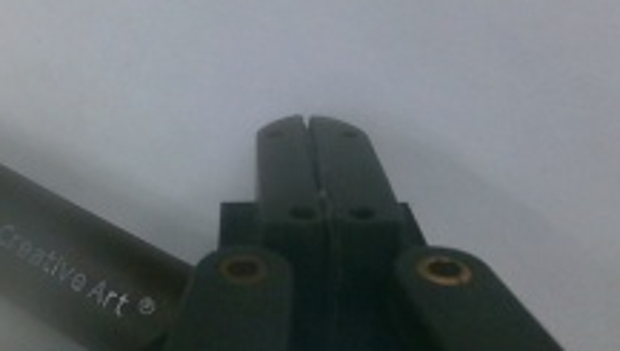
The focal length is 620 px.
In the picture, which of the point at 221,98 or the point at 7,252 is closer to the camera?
the point at 7,252

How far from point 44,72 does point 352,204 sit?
0.257 feet

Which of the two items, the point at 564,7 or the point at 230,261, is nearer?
the point at 230,261

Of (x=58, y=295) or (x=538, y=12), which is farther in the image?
(x=538, y=12)

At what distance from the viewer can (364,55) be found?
0.122 metres

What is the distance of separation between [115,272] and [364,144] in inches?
1.55

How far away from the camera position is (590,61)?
4.74 inches

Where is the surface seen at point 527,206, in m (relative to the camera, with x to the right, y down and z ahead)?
(0.038, 0.005, 0.113)

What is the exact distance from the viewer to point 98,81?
0.121m

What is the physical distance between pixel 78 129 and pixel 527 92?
86mm

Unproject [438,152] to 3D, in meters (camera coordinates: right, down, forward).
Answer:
(0.023, -0.004, 0.116)

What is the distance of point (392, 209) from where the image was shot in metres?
0.077

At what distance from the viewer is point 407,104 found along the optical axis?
0.389ft

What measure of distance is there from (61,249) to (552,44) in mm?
96

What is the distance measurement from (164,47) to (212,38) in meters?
0.010

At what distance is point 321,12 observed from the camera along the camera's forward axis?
125 millimetres

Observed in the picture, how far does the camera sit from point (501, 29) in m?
0.123

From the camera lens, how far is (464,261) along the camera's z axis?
0.072m

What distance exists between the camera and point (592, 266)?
11.0 centimetres

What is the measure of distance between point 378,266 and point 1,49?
9.5 cm

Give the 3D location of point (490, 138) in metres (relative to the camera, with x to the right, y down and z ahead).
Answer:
(0.033, -0.007, 0.117)
